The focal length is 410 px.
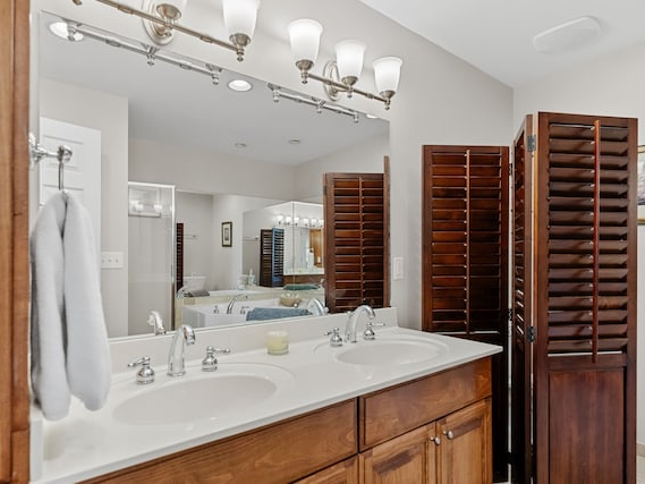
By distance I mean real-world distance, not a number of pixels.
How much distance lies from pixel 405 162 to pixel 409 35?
0.73 metres

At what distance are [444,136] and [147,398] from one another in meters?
2.10

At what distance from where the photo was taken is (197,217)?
1619 millimetres

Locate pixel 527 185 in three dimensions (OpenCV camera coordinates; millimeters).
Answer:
(878, -243, 1778)

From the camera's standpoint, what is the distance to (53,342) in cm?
74

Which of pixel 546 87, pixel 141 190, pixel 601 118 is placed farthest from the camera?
pixel 546 87

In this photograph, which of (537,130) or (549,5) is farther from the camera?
(549,5)

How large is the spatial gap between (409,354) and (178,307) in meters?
1.04

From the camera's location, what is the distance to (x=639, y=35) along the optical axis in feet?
7.75

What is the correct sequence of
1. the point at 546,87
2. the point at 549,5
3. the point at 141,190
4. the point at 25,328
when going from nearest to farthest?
the point at 25,328 < the point at 141,190 < the point at 549,5 < the point at 546,87

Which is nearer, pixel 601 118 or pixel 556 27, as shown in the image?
pixel 601 118

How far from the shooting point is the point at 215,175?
1.68 m

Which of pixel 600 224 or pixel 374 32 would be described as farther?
pixel 374 32

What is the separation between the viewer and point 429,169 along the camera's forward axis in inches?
85.0

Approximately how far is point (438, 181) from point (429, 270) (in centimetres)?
47

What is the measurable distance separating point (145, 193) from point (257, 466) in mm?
1011

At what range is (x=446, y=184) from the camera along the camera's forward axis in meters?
2.16

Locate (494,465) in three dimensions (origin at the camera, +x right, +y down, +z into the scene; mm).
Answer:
(903, 1172, 2173)

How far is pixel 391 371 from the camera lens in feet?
4.58

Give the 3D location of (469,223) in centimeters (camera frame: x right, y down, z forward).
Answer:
(78, -10, 218)

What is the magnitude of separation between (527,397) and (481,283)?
588 millimetres

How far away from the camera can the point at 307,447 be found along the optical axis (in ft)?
3.66

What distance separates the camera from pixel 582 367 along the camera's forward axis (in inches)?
70.2
